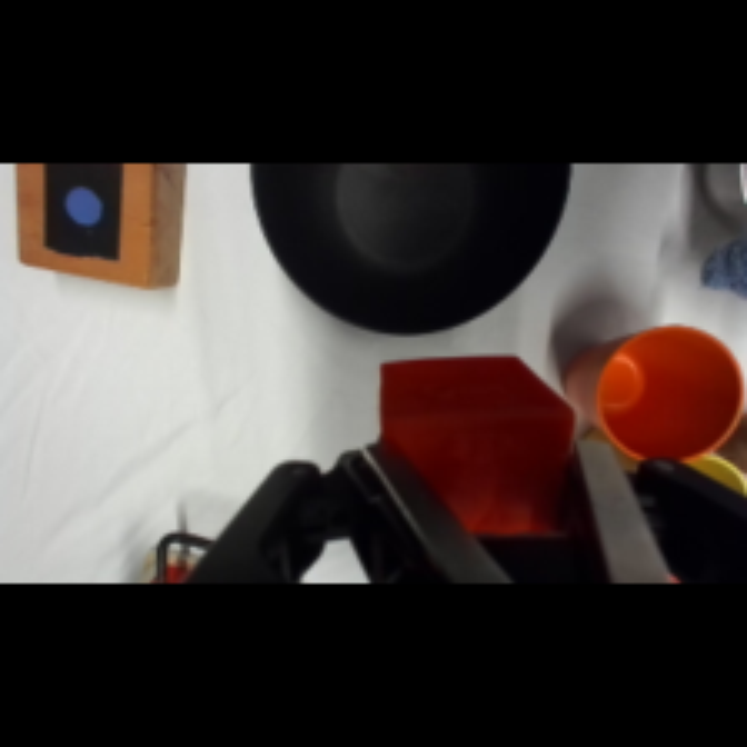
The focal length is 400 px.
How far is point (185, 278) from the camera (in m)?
0.302
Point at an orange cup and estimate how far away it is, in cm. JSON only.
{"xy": [668, 391], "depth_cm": 28.1}
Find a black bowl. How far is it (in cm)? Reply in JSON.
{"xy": [381, 248], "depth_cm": 29.1}
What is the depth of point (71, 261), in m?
0.264
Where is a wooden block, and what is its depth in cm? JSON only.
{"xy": [101, 221], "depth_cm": 25.7}
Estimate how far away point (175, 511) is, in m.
0.356
